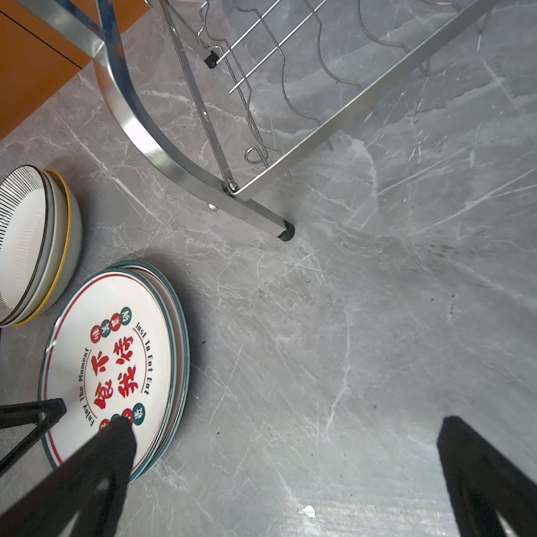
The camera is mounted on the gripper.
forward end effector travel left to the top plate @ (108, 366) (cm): 18.0
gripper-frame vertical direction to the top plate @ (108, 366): down
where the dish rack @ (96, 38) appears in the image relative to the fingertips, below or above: above
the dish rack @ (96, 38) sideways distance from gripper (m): 0.105 to the left
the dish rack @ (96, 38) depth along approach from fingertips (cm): 12.8
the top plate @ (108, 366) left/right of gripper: left
